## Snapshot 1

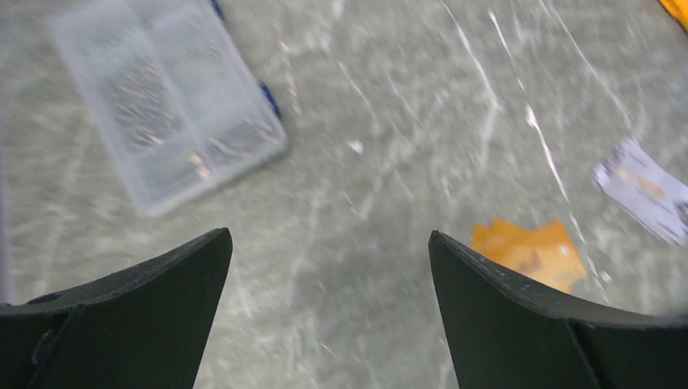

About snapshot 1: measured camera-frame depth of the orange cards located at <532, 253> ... 31.8 cm.
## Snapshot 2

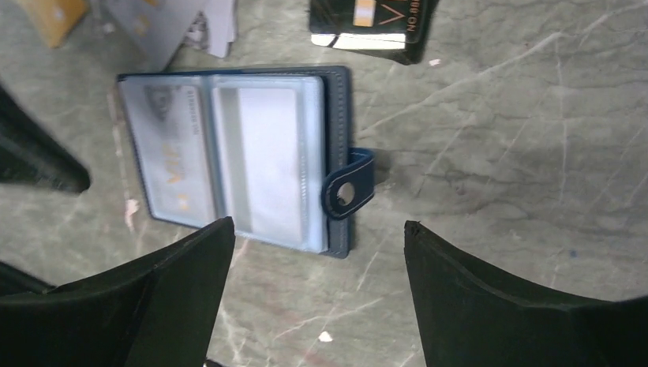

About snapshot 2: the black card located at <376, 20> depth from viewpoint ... 15.2 cm.
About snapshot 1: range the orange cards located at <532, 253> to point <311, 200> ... 20.7 cm.
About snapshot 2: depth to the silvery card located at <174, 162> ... 21.9 cm.
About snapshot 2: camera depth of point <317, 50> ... 16.9 cm.
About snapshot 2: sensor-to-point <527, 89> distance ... 13.9 cm.
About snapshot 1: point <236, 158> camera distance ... 29.1 cm.
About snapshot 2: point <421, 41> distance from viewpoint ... 14.8 cm.
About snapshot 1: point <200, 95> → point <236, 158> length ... 6.5 cm.
